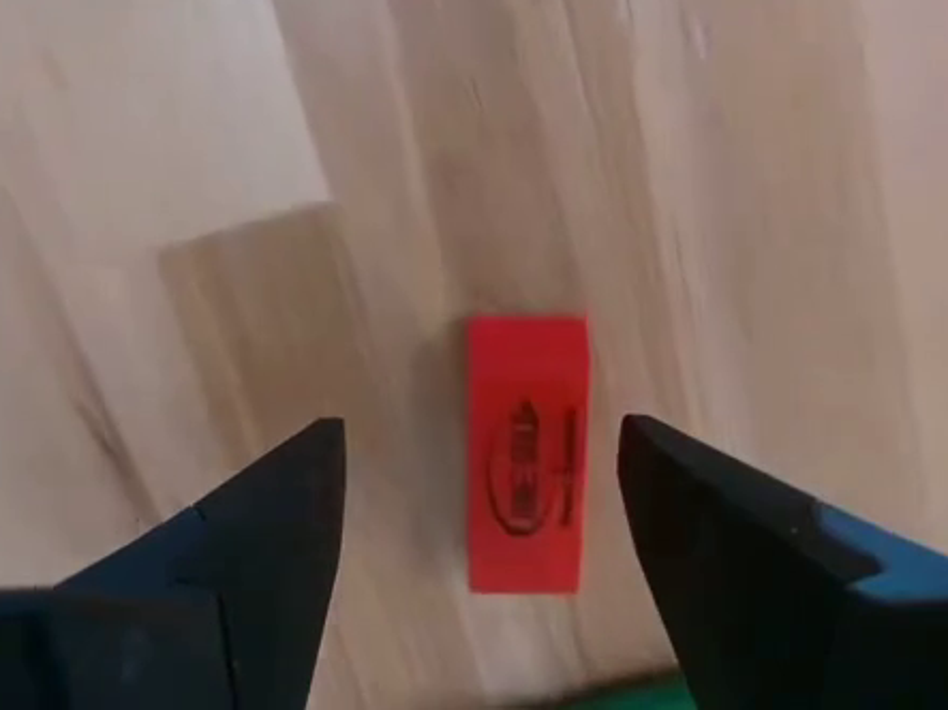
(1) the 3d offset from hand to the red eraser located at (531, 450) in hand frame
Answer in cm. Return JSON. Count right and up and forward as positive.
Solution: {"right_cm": 0.8, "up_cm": -0.6, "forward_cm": 0.9}
